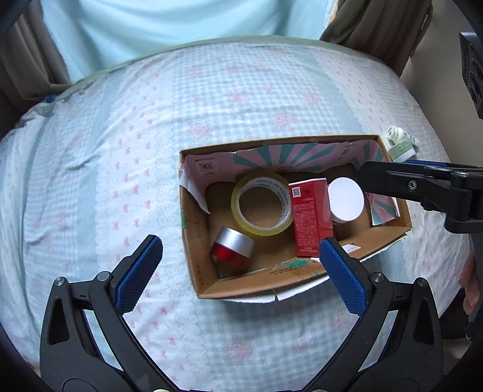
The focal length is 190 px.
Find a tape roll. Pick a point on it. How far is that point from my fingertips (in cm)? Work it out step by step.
Where the fingertips would meet: pixel (241, 233), depth ≈ 13.1 cm
Tape roll: pixel (269, 180), depth ≈ 27.5 cm
Forward = object depth - fingertip depth = 27.5 - 13.1 = 14.4 cm
Right of the fingertips ≈ 4.1 cm
Down from the fingertips ≈ -4.1 cm
Distance = √(forward² + right² + down²) = √(14.4² + 4.1² + (-4.1)²) = 15.5 cm
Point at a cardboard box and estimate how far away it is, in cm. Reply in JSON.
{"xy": [274, 266], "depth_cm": 24.0}
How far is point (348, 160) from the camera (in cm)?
30.4
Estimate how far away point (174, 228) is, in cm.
27.2
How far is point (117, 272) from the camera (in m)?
0.07
